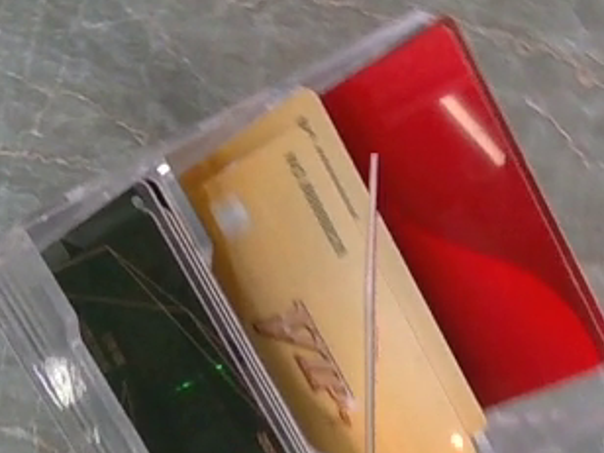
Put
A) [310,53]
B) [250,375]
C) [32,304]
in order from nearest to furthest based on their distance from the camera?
[250,375]
[32,304]
[310,53]

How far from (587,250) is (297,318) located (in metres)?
0.12

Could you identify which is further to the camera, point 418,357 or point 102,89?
point 102,89

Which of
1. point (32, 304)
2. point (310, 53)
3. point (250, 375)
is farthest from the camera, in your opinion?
point (310, 53)

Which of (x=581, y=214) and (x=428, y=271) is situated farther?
(x=581, y=214)

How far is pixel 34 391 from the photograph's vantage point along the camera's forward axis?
0.21 m

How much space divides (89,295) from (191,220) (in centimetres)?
3.3

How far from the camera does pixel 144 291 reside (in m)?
0.18

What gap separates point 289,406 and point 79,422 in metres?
0.06

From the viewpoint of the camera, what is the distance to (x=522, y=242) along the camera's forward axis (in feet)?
0.56

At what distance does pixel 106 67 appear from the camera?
0.728ft

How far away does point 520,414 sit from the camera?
0.769ft

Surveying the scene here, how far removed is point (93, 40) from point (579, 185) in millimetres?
154

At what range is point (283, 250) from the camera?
0.18m

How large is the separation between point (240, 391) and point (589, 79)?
0.528 feet

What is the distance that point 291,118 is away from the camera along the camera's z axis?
17.1 centimetres

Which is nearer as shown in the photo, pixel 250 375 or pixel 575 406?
pixel 250 375

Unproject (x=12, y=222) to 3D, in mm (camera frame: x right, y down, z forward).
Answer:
(-76, 0, 211)

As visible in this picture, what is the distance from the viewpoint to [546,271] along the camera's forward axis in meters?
0.17

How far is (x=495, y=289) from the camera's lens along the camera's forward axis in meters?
0.17

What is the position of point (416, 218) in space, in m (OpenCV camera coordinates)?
(0.027, -0.002, 0.178)

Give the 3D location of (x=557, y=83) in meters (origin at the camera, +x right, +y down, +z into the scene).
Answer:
(0.083, -0.046, 0.252)

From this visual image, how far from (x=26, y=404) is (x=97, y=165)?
67 millimetres
